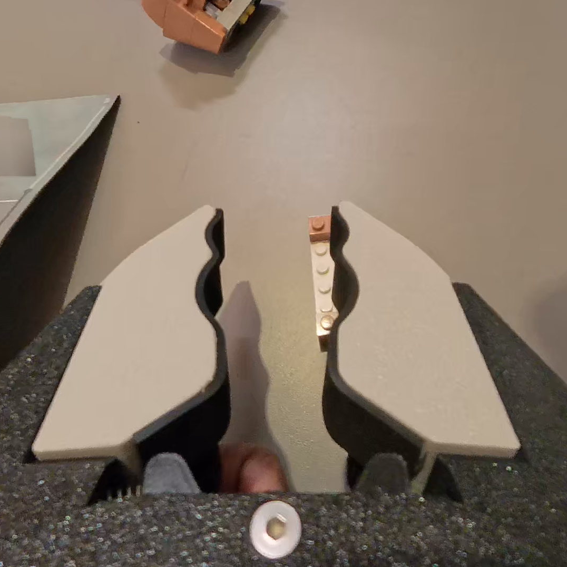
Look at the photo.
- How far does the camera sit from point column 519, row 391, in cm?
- 7.3 centimetres
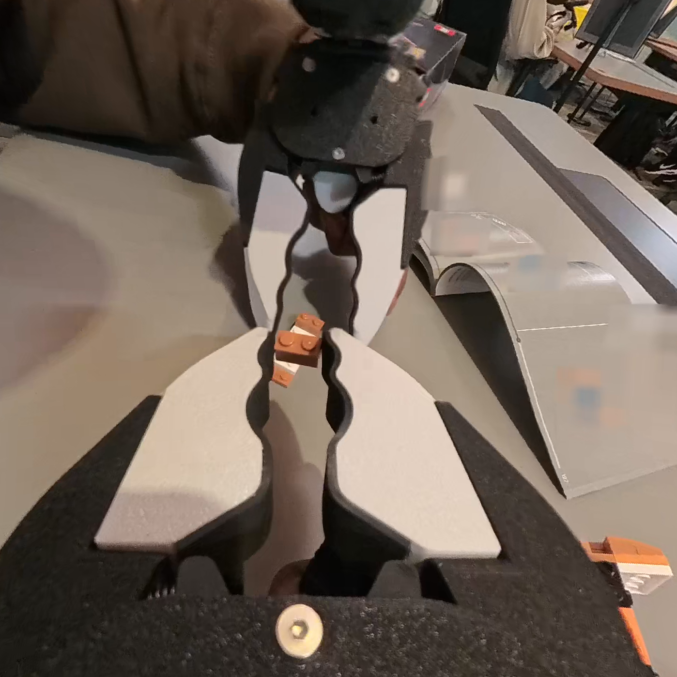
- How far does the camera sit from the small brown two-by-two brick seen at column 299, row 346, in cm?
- 13.6 centimetres
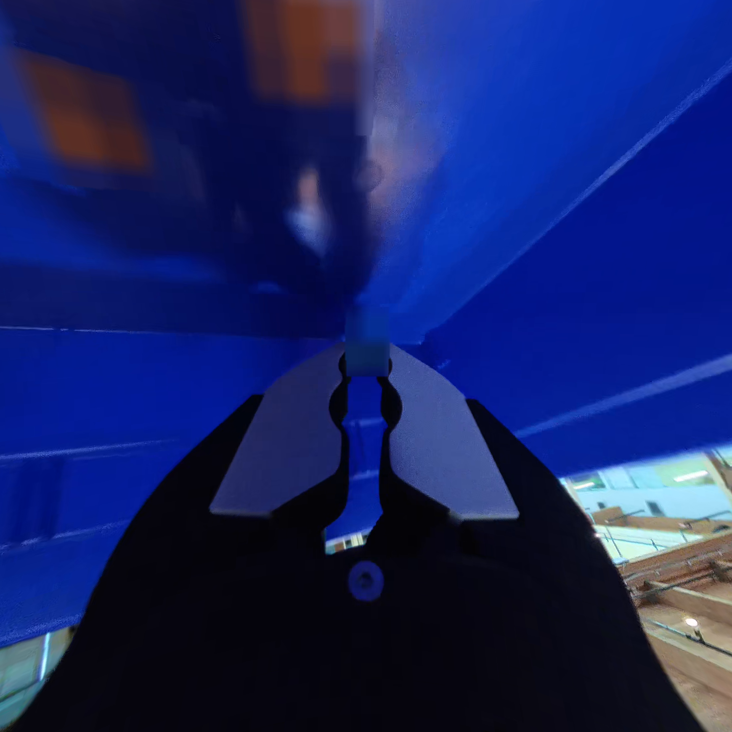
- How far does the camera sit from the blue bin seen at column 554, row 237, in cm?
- 13.4 centimetres
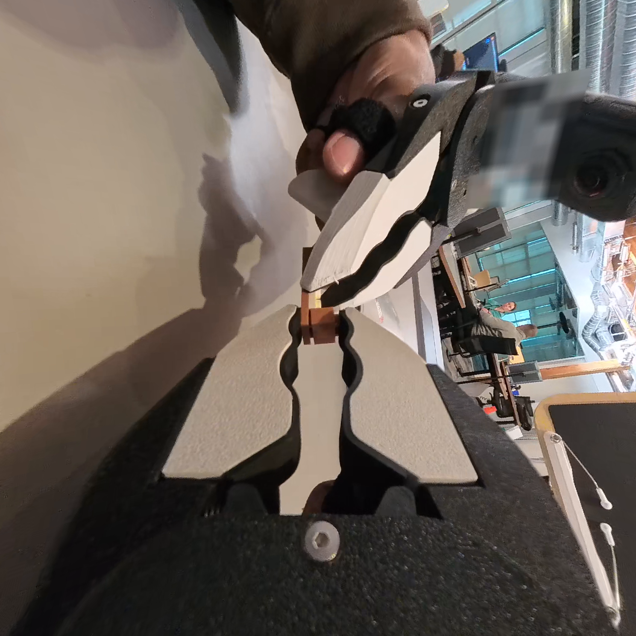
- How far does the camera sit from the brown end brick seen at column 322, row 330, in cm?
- 12.7 centimetres
